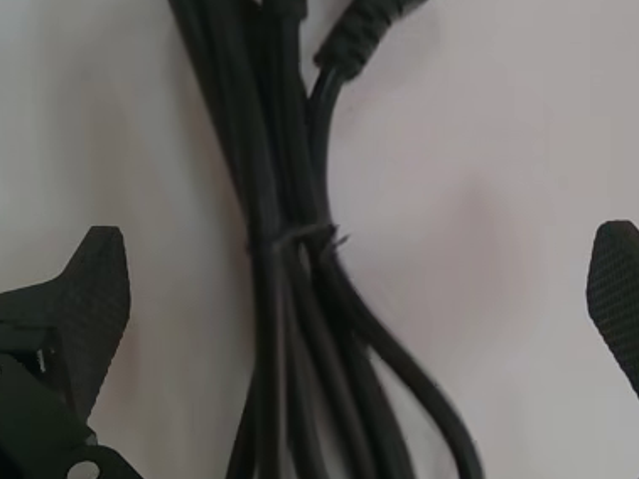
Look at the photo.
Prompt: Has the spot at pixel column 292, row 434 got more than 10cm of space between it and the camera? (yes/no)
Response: Yes.

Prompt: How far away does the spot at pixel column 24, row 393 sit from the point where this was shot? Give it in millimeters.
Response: 93

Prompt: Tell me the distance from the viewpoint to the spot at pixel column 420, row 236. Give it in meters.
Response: 0.206

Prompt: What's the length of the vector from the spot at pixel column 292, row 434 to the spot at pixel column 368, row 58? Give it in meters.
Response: 0.096

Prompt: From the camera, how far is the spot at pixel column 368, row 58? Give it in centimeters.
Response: 19.0

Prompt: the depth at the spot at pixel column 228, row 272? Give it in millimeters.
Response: 185

